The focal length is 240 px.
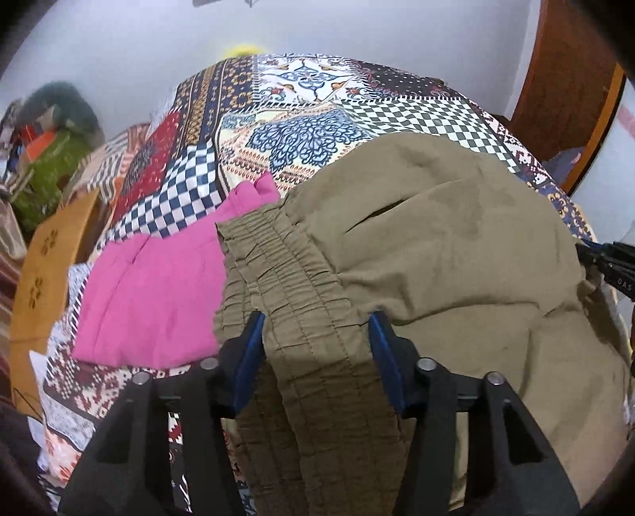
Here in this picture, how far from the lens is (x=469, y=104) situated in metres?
0.331

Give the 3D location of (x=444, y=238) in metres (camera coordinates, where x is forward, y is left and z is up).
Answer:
(0.127, -0.072, 0.010)

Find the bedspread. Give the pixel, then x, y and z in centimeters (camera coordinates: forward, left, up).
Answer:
(310,135), at (23.3, 0.9, 12.5)

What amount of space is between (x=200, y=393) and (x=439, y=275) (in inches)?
4.65

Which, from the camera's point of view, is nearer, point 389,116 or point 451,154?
point 451,154

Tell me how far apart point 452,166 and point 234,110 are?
0.320 m

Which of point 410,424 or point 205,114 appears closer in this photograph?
point 410,424

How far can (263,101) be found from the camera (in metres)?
0.322

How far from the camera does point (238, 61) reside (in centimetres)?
37.5

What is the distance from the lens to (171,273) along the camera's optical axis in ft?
0.664

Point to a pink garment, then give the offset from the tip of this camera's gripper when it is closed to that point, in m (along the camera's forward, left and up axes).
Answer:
(159,286), offset (0.060, 0.148, 0.007)

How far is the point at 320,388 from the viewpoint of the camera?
0.330 ft

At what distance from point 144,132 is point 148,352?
0.684 m

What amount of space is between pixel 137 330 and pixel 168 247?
0.363 ft

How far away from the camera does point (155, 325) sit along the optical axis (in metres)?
0.161

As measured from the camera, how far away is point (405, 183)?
161 mm

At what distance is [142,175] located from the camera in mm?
289

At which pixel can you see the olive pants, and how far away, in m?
(457, 254), 0.122 m

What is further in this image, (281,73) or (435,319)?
(281,73)

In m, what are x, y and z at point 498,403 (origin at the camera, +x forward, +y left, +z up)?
(0.051, -0.057, -0.047)
